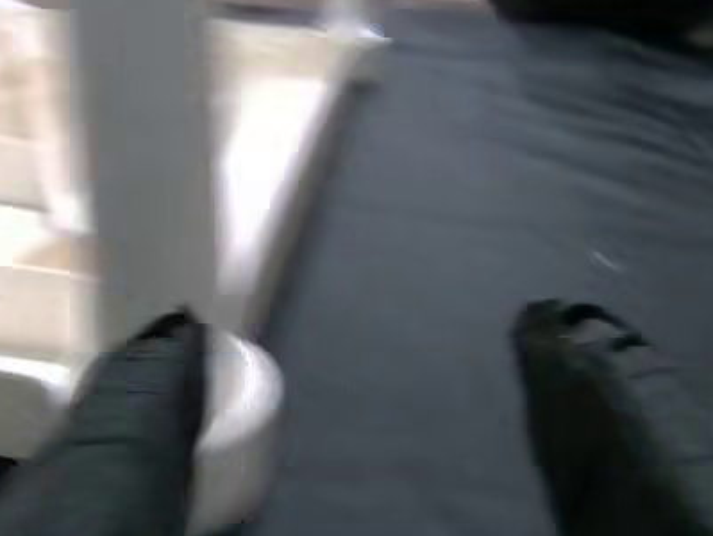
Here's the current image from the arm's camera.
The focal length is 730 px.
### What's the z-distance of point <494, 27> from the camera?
82.1 centimetres

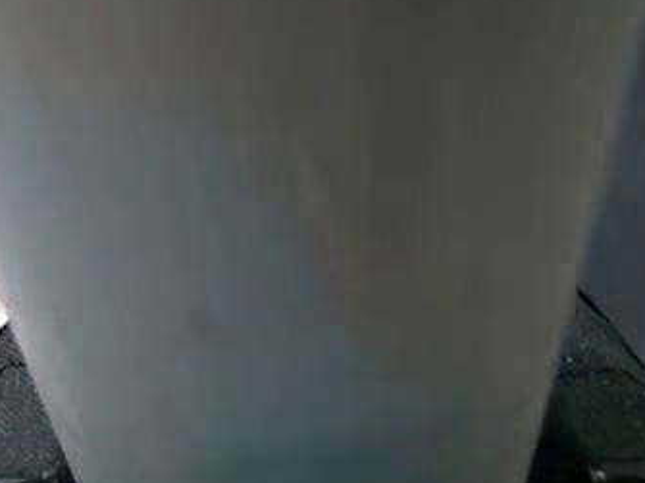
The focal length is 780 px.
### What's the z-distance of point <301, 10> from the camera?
3.7 centimetres

